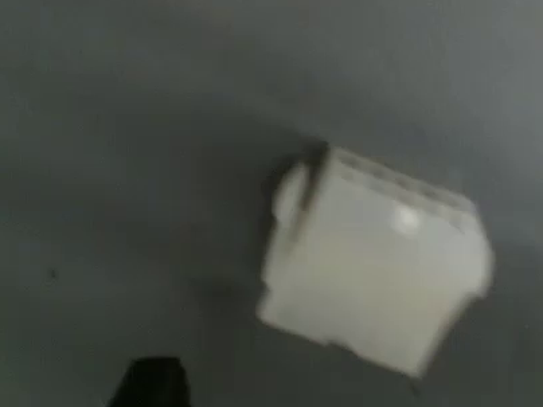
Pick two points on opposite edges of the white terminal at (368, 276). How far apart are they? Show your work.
Physical size ~ 2.7 cm
Endpoints: (343, 347), (404, 175)
Size in pixels = sqrt((404 - 343)**2 + (347 - 175)**2) = 182 px
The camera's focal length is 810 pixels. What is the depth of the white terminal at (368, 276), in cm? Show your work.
Distance = focal length * physical size / size in pixels = 810 * 2.7 / 182 = 12.0 cm
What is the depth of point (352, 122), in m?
0.117
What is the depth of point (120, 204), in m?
0.122
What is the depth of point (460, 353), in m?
0.134
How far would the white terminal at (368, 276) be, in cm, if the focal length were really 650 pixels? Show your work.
Distance = focal length * physical size / size in pixels = 650 * 2.7 / 182 = 9.6 cm
